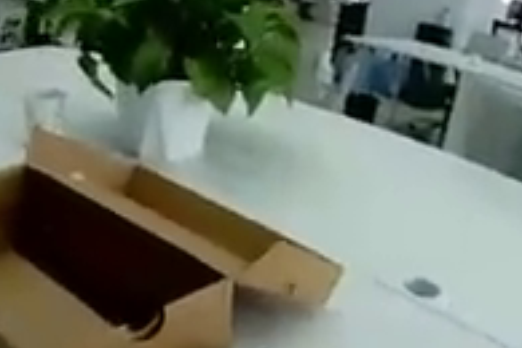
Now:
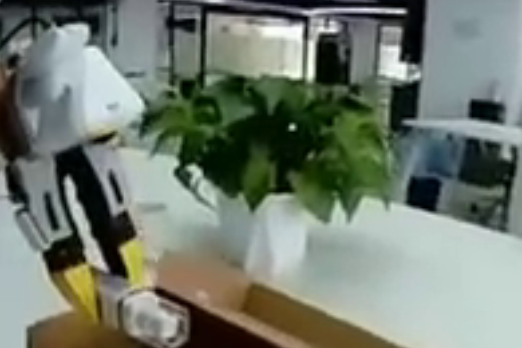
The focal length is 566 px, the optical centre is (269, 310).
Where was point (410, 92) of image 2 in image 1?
[359, 11]
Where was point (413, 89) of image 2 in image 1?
[362, 9]
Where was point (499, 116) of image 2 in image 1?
[446, 40]
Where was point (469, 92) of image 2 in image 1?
[418, 15]
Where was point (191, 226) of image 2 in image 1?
[91, 115]
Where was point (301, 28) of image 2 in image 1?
out of view
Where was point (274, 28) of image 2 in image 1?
out of view
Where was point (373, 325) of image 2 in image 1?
[262, 218]
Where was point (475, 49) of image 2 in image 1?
out of view
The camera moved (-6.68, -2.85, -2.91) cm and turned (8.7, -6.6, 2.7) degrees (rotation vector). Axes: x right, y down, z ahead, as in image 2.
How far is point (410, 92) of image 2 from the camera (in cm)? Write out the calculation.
Same point in image 1: (359, 11)
Lens distortion: too large to triangulate
Depth by eye ≈ 567.4 cm
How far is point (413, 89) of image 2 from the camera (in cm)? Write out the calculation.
Same point in image 1: (362, 9)
Lens distortion: too large to triangulate
Depth by eye ≈ 563.9 cm
